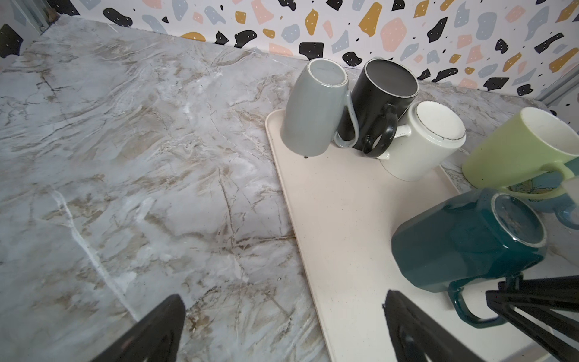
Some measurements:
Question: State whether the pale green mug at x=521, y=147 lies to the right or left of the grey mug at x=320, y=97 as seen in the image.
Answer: Right

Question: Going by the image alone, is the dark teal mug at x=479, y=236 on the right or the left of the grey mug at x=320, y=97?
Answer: Right

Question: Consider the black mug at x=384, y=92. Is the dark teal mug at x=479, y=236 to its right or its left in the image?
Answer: Right

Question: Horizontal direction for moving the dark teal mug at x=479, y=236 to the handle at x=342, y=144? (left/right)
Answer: Left

